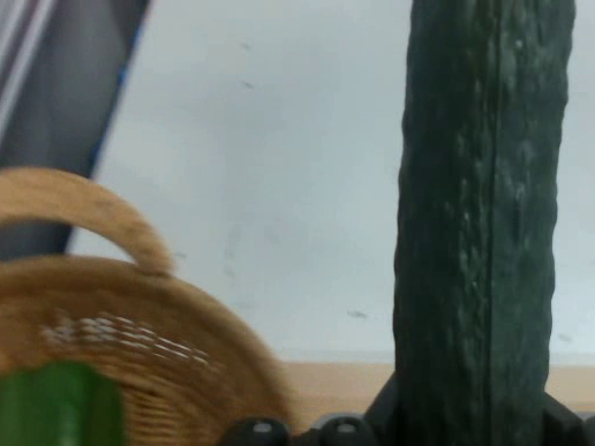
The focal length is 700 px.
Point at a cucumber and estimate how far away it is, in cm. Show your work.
Pixel: (482, 243)
Edge pixels: (396, 244), (553, 256)
Apparent span = √((553 - 396)² + (256 - 244)²) = 157 px
Physical span ≈ 3.0 cm
Distance = focal length × physical span / apparent span = 700 × 3.0 / 157 = 13.4 cm
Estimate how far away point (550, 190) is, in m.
0.133
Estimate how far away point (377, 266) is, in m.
0.422
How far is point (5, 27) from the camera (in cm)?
59.4
